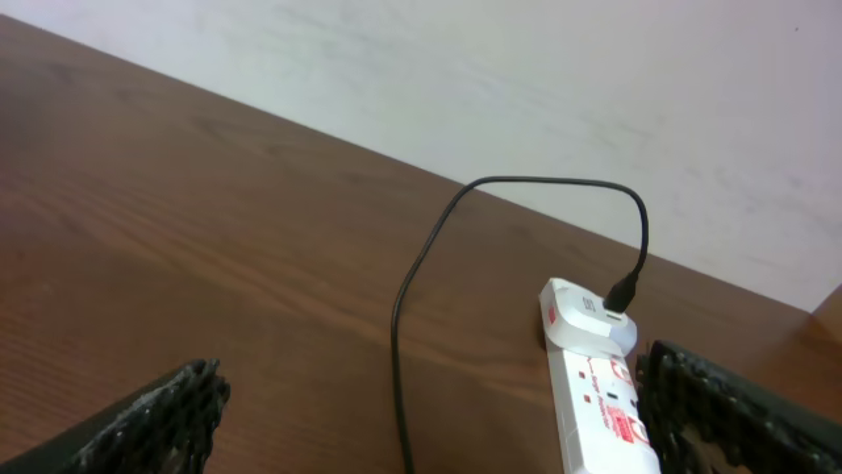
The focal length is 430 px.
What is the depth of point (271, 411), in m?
0.249
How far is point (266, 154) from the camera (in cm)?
50.4
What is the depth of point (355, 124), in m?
0.610
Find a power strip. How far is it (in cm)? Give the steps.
Location: (588, 333)
Opposite edges: (552, 384), (627, 372)
Apparent span = √((627 - 552)² + (384 - 372)²) = 76 px
Physical span ≈ 6.1 cm
Depth = focal length × physical span / apparent span = 430 × 6.1 / 76 = 34.5 cm
